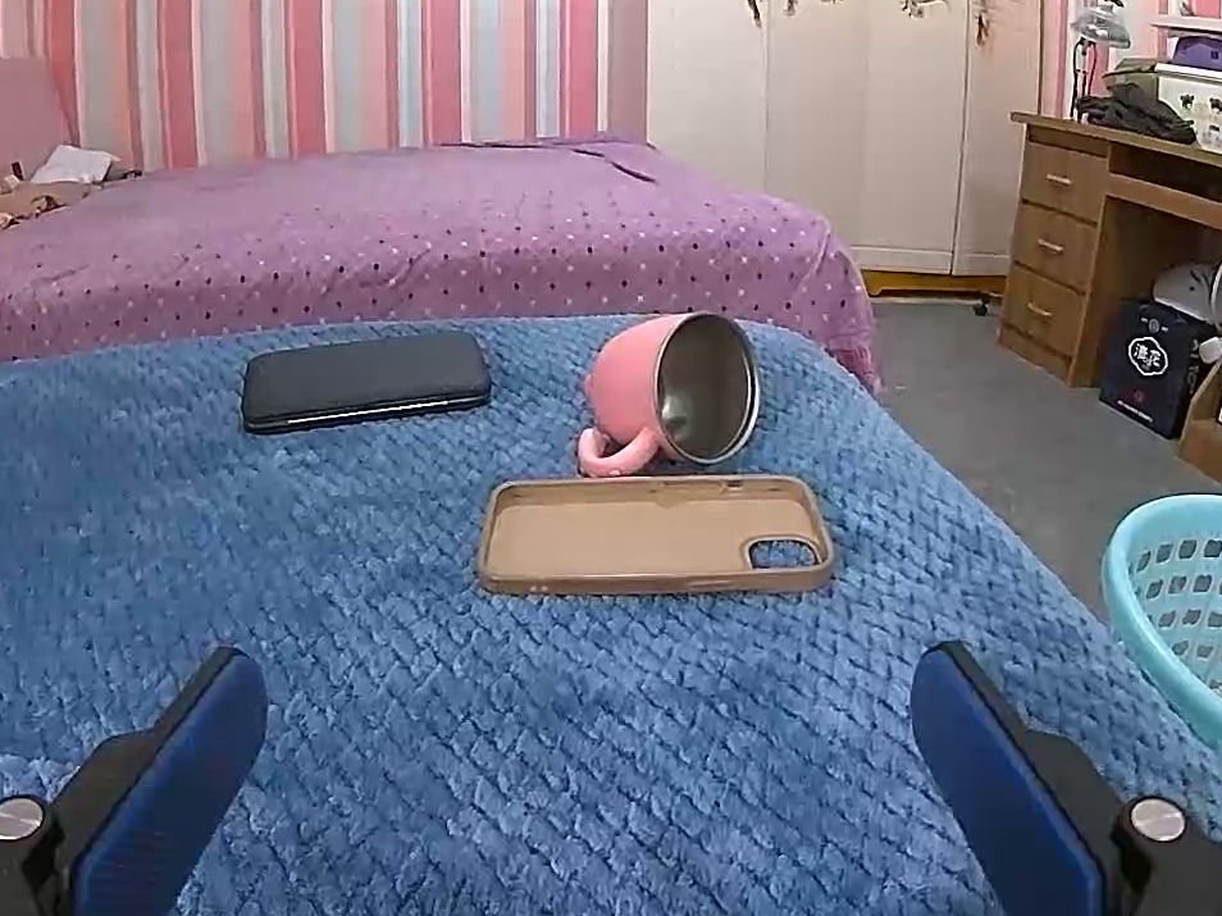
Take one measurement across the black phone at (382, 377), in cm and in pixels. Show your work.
Physical span ≈ 15.5 cm
Edges: (241, 396), (487, 364)
Span in pixels = √((487 − 241)² + (396 − 364)²) = 248 px
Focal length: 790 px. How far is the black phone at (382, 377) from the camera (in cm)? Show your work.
Depth = focal length × physical span / span in pixels = 790 × 15.5 / 248 = 49.4 cm
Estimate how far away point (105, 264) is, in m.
1.048
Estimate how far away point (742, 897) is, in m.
0.185
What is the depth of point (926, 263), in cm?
269.5
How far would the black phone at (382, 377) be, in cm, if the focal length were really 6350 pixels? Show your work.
Depth = focal length × physical span / span in pixels = 6350 × 15.5 / 248 = 396.9 cm
